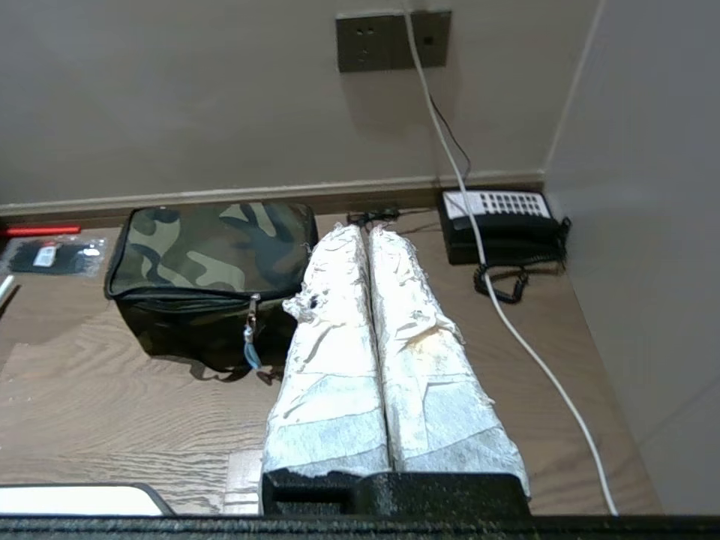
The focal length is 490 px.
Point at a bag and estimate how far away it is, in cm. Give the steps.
Position in the image: (209, 261)
Endpoints: (188, 357), (224, 203)
Span in pixels = sqrt((224 - 188)^2 + (357 - 203)^2) = 158 px
Actual span: about 26.1 cm
Distance = focal length * actual span / span in pixels = 490 * 26.1 / 158 = 80.9 cm
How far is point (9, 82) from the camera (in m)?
0.798
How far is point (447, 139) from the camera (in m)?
0.890
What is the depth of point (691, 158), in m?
0.543
